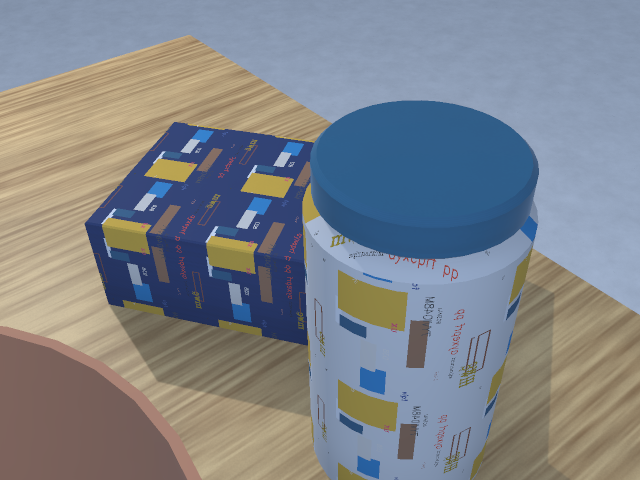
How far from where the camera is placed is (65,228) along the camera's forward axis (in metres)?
0.42

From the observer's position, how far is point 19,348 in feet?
0.66

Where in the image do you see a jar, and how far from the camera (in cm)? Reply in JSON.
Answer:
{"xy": [413, 285], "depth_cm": 19.3}

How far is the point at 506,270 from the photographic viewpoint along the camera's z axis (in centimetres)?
19.9

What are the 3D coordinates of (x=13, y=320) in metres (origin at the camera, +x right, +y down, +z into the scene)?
(-0.162, 0.043, 0.364)

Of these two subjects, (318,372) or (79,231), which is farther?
(79,231)

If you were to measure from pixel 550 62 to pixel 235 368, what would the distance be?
2134 mm

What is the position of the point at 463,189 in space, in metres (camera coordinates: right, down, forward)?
(0.040, -0.014, 0.193)

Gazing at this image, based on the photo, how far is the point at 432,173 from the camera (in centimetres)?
19.9

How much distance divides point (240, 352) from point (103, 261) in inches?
3.30

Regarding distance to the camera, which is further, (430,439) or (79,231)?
(79,231)

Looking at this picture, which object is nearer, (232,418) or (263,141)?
(232,418)

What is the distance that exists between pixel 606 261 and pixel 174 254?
1.33 meters

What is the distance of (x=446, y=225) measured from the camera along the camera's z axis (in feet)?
0.60

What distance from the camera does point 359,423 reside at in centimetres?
24.3

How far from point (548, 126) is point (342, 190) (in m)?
1.85

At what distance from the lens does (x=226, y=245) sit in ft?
1.05

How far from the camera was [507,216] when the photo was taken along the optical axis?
18.9 cm
